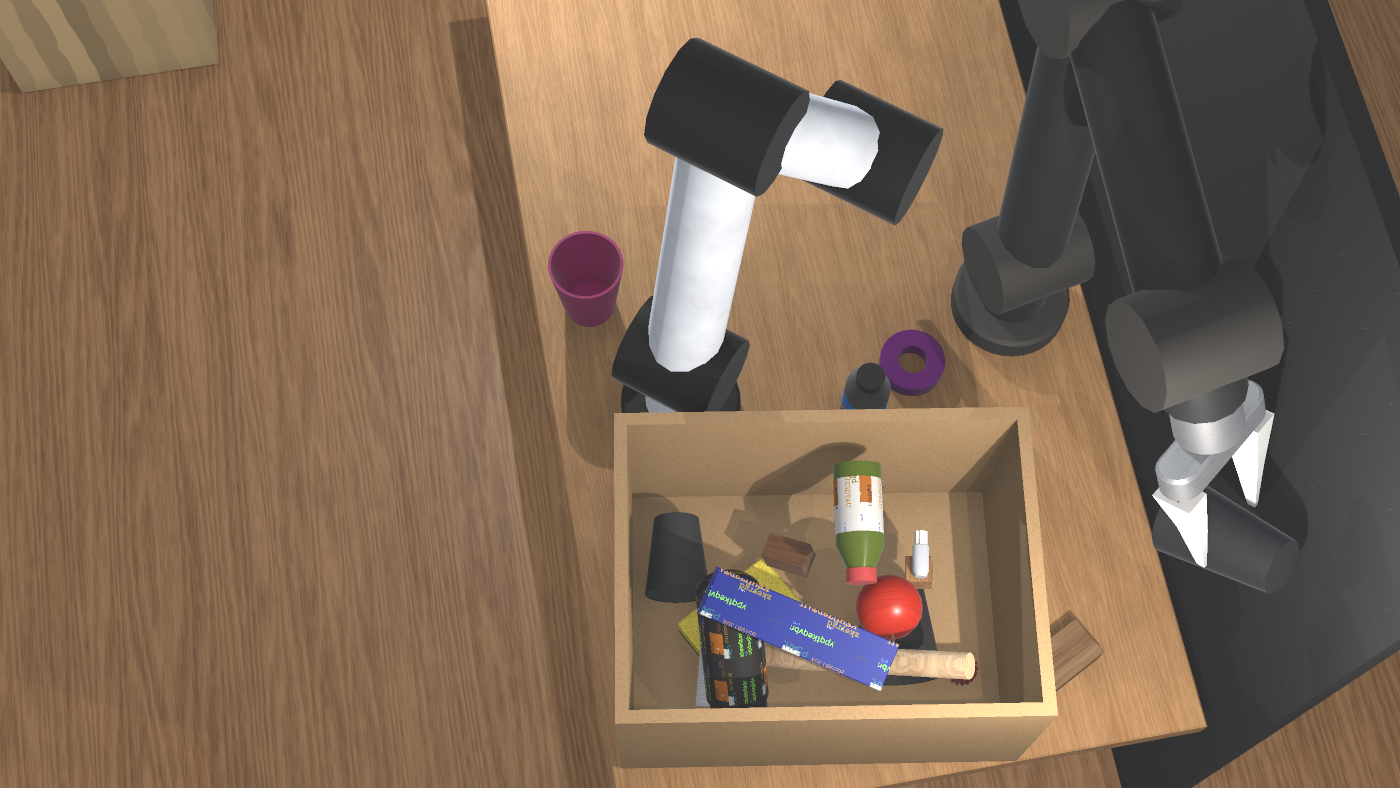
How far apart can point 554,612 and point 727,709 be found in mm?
945

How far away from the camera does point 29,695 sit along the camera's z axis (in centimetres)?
251.2

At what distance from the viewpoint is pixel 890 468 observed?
1.881 meters

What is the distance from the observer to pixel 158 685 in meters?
2.519

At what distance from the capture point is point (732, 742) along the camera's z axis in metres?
1.733

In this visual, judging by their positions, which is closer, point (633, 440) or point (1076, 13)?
point (1076, 13)

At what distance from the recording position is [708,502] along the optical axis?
1949 millimetres

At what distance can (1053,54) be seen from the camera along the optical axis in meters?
1.541

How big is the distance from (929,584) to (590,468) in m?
0.392

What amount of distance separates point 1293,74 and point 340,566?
153.0 cm

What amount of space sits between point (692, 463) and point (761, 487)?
108mm

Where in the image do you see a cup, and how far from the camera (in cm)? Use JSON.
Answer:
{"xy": [586, 275], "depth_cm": 203.2}

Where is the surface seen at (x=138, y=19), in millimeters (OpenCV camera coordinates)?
(-845, -563, 2745)

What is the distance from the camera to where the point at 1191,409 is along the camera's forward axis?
1.503 meters

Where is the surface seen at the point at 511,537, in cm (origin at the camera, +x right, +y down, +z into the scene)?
(-26.9, 20.5, 260.5)

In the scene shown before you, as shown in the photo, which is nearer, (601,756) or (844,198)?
(844,198)

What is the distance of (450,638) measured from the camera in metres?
2.549

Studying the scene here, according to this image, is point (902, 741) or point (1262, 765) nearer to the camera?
point (902, 741)
